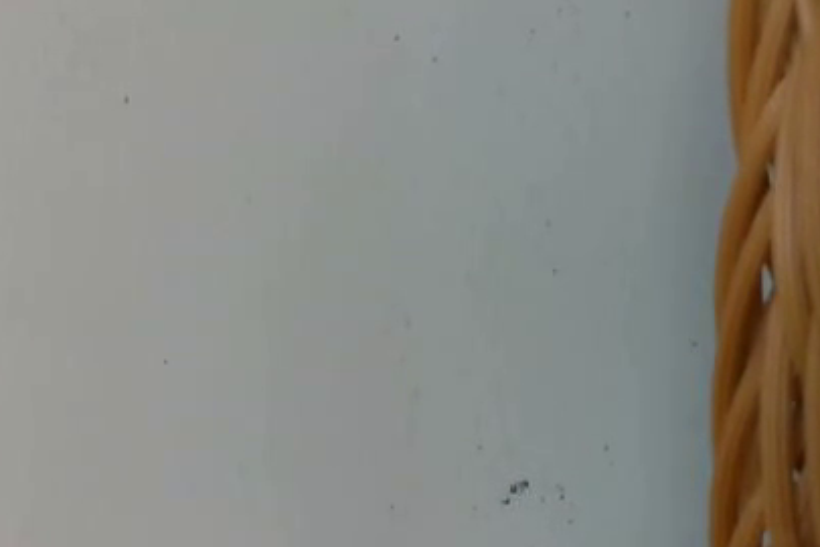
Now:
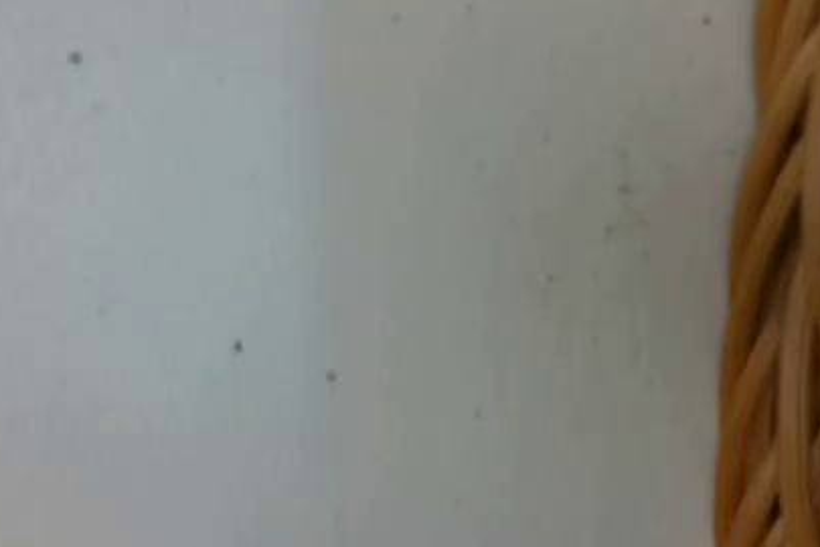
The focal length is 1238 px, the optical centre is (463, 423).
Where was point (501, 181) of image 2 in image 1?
out of view
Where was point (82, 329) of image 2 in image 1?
[292, 52]
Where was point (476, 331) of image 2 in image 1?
[466, 69]
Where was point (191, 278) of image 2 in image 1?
[336, 34]
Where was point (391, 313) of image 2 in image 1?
[425, 57]
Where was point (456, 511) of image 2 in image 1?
[461, 157]
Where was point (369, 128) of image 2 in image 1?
out of view
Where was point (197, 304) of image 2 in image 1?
[339, 46]
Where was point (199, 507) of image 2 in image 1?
[343, 140]
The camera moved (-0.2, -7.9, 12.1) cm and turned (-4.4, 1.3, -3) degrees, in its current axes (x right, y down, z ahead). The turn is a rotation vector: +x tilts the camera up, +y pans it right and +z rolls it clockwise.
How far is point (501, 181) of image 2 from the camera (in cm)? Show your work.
In image 1: out of view, so can't triangulate
Depth by eye ≈ 11.3 cm
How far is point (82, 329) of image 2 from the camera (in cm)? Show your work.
In image 1: (292, 52)
Lens distortion: small
Corrected for the turn = (292, 52) rotated by (4.4, -1.3, 3) degrees = (281, -65)
Parallax in y = -65 - 329 = -394 px
Pixels from centre = -65 - 423 = -488 px
Depth = (focal length × move down - pixels from centre × move ahead) / parallax = (1238 × (-7.9) - (-488) × 12.1) / (-394) = (-9780.2 - (-5904.8)) / (-394) = -3875.4 / (-394) = 9.8 cm
